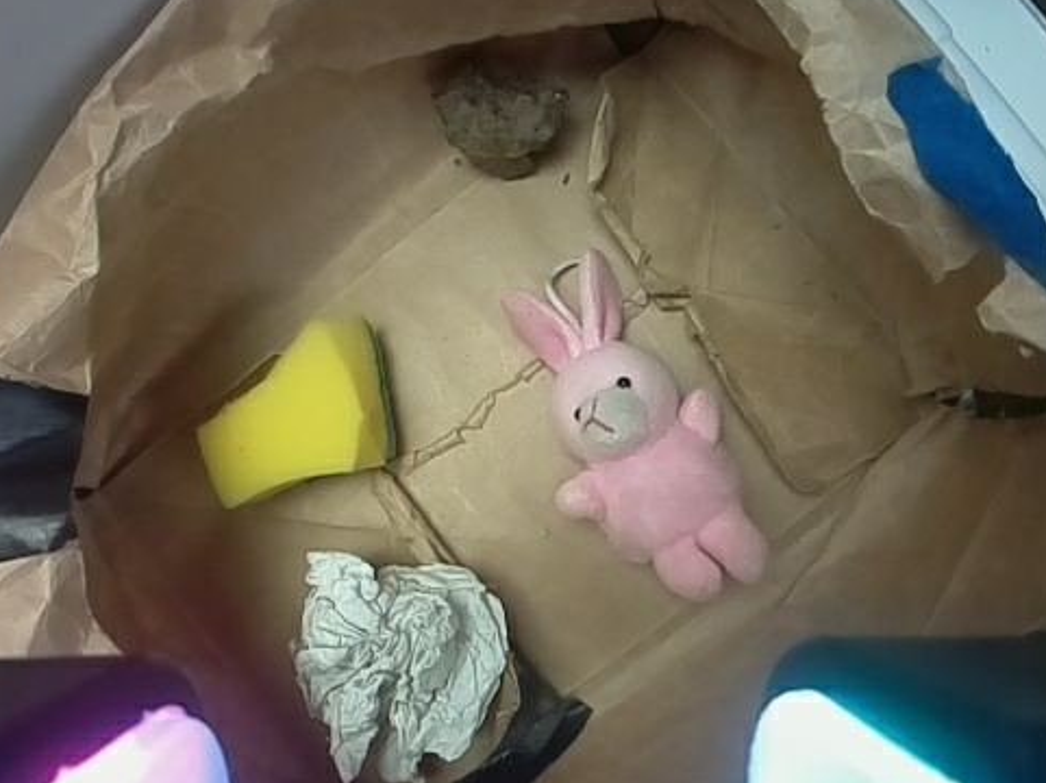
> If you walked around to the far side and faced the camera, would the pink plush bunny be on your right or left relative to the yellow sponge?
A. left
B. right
A
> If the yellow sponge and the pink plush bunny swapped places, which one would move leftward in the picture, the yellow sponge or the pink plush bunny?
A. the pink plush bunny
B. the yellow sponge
A
